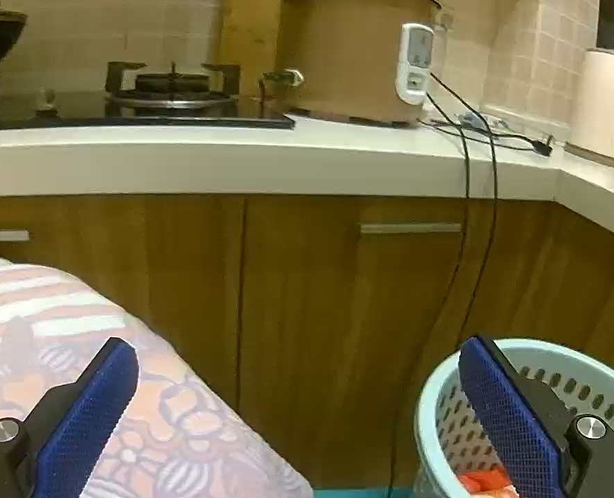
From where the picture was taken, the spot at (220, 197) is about 42.0 cm away.
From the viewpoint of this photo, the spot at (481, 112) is 111.3 cm away.
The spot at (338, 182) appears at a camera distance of 43.7 cm.
